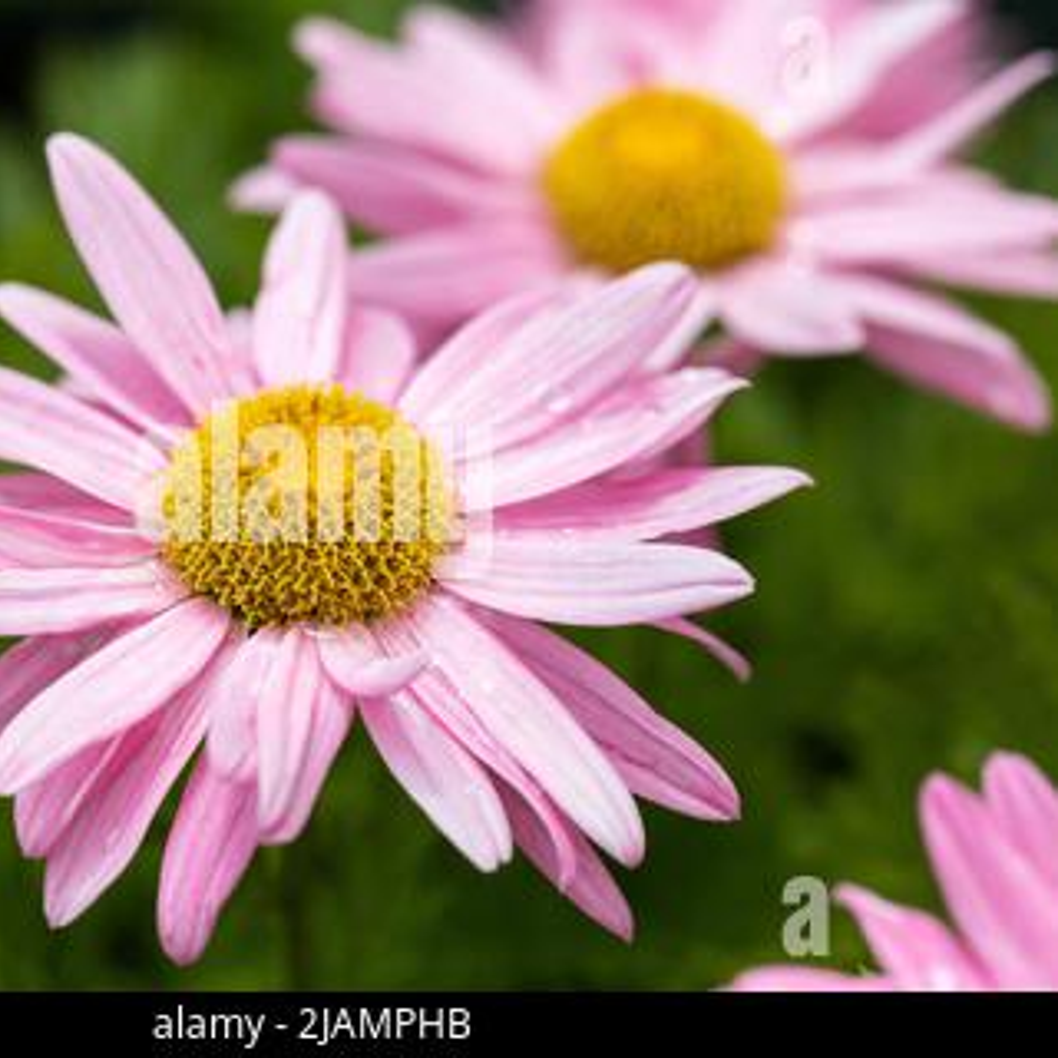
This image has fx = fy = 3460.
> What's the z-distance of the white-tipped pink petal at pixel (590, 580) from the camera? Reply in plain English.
Maybe 225 mm.
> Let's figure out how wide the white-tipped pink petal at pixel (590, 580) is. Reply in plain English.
Around 5 mm across.
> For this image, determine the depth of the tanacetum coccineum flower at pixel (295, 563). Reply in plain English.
Close to 233 mm.
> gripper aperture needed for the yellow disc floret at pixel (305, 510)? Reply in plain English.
I'd put it at 20 mm.
